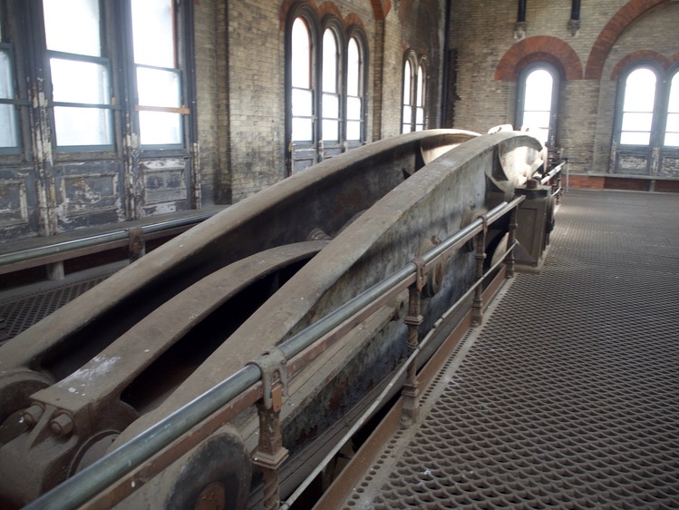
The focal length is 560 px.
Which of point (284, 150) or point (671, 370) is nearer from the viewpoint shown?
point (671, 370)

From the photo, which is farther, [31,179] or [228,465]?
[31,179]

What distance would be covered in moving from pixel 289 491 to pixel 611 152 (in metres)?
16.3

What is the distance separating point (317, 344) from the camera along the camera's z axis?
1578mm

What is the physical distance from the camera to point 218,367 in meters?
1.99

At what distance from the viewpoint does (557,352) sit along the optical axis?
3.23 metres

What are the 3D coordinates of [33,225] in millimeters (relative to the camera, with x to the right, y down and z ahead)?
(-3154, -303, 5777)

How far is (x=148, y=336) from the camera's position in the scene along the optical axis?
2344 mm

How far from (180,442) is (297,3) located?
9.63 meters

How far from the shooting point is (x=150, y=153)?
718cm

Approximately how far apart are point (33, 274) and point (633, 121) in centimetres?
1585

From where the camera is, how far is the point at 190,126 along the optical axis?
7.77 metres

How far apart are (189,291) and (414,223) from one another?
1277mm

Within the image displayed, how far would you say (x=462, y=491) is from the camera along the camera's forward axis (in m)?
2.02

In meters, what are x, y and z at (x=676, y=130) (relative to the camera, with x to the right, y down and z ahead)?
(9.25, -3.42, 15.39)

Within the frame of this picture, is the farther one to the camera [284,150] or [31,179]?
[284,150]

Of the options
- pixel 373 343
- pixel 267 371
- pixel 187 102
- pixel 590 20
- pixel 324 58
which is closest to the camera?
pixel 267 371

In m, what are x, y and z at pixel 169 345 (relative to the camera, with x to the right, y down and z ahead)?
(-0.71, 0.38, 2.35)

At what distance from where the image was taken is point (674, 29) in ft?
48.6

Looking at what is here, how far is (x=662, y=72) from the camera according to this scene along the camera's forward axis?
15148 millimetres

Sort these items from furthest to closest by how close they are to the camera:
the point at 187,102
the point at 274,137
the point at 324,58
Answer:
the point at 324,58, the point at 274,137, the point at 187,102

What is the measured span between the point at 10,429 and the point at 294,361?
4.08 ft

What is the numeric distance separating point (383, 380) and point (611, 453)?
122 cm
